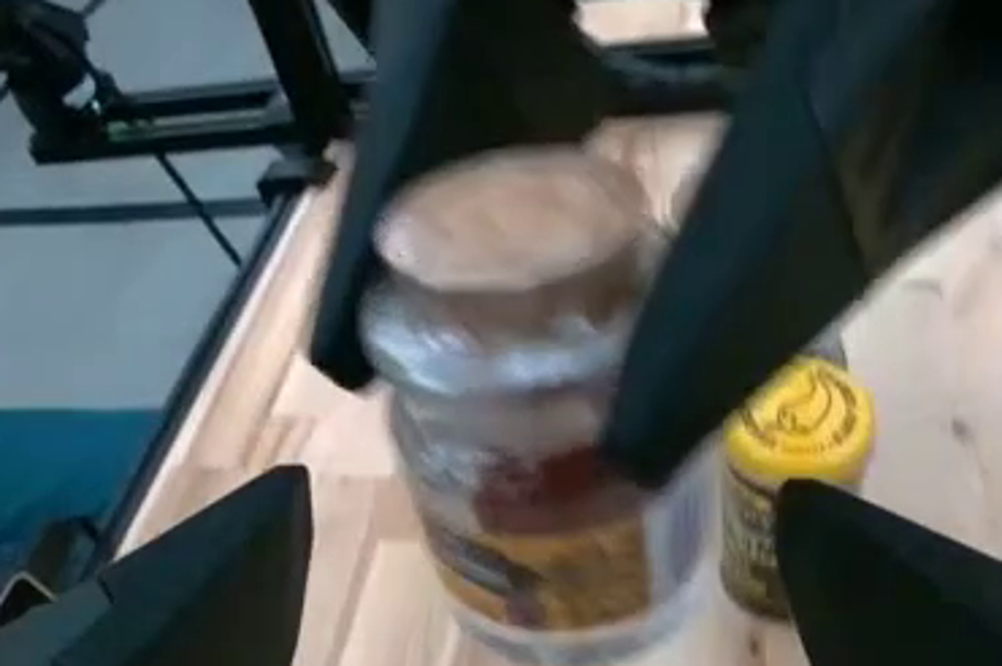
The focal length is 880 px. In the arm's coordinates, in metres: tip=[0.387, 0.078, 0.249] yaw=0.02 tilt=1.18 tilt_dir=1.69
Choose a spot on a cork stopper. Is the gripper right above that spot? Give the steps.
Cork stopper: pixel (507, 236)
Where the gripper would land: (551, 511)
Error right in the picture: about 0.002 m
Error up in the picture: about 0.012 m
Picture right, in the arm's axes = (cos(yaw), sin(yaw)) = (cos(0.02), sin(0.02)) = (1.000, 0.020)
Picture up, in the arm's axes = (-sin(yaw), cos(yaw)) = (-0.020, 1.000)
Move = error right * picture right + error up * picture up = 0.002 * (1.000, 0.020) + 0.012 * (-0.020, 1.000) = (0.002, 0.012) m
Goal = tip + move = (0.387, 0.078) + (0.002, 0.012) = (0.389, 0.090) m
Distance to move = sqrt(0.002^2 + 0.012^2) = 0.012 m
Lined up (within 0.02 m)? 0.012 < 0.02, so yes
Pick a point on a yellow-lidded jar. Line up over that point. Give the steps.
Yellow-lidded jar: pixel (797, 437)
Where the gripper would land: (551, 511)
Error right in the picture: about 0.064 m
Error up in the picture: about 0.121 m
Picture right, in the arm's axes = (cos(yaw), sin(yaw)) = (cos(0.02), sin(0.02)) = (1.000, 0.020)
Picture up, in the arm's axes = (-sin(yaw), cos(yaw)) = (-0.020, 1.000)
Move = error right * picture right + error up * picture up = 0.064 * (1.000, 0.020) + 0.121 * (-0.020, 1.000) = (0.062, 0.122) m
Goal = tip + move = (0.387, 0.078) + (0.062, 0.122) = (0.449, 0.200) m
Distance to move = sqrt(0.062^2 + 0.122^2) = 0.137 m
Lined up already (within 0.02 m)? 0.137 >= 0.02, so no
